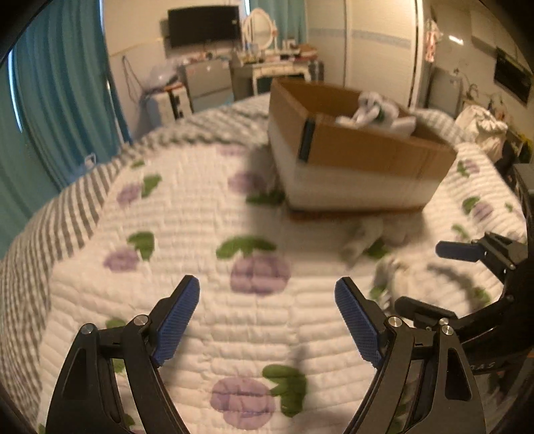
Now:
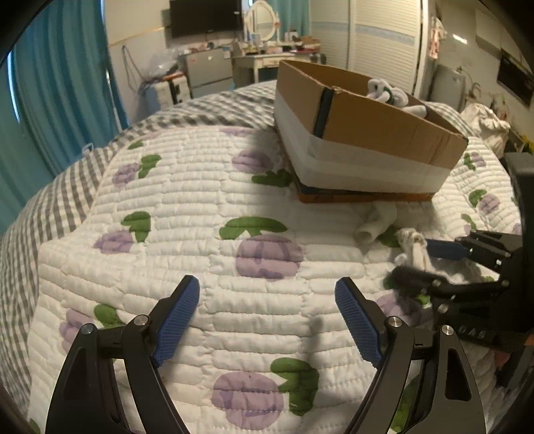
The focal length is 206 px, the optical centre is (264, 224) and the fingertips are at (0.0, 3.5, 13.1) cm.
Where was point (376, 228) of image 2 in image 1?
[361, 244]
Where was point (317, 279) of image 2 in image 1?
[303, 293]
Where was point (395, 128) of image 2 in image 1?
[377, 150]
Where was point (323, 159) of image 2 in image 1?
[309, 182]
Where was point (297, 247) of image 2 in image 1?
[286, 264]
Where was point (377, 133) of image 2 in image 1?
[359, 157]
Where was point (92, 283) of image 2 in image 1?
[105, 299]
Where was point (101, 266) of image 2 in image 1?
[112, 284]
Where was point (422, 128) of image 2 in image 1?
[405, 148]
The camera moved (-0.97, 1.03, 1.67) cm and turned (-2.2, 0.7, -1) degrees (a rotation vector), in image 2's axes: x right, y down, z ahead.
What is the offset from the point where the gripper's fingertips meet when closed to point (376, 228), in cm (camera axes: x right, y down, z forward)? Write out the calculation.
Match in image 1: (361, 244)
Lens distortion: too large to triangulate
Depth: about 16.8 cm
Right of the camera: about 10.1 cm
Down from the camera: about 0.4 cm
Offset = (right, down, depth) - fingertips = (10.1, 0.4, 16.8) - (0.0, 3.5, 13.1) = (10.1, -3.1, 3.7) cm
Between the fingers? no
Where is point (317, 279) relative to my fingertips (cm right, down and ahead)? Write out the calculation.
Match in image 1: (303, 293)
Lens distortion: small
Without the rotation = (303, 293) rotated by (2.2, -0.7, 1) degrees = (299, 285)
Parallax in x = 299 - 317 = -18 px
Pixels from centre = 299 - 264 = 35 px
Depth = (focal length * move right - pixels from centre * move ahead) / parallax = (206 * (-0.97) - 35 * 1.67) / (-18) = (-199.82 - 58.45) / (-18) = -258.27 / (-18) = 14.3 cm
Right of the camera: about 3.8 cm
Down from the camera: about 4.0 cm
Offset = (right, down, depth) - fingertips = (3.8, 4.0, 14.3) - (0.0, 3.5, 13.1) = (3.8, 0.5, 1.2) cm
Between the fingers? maybe
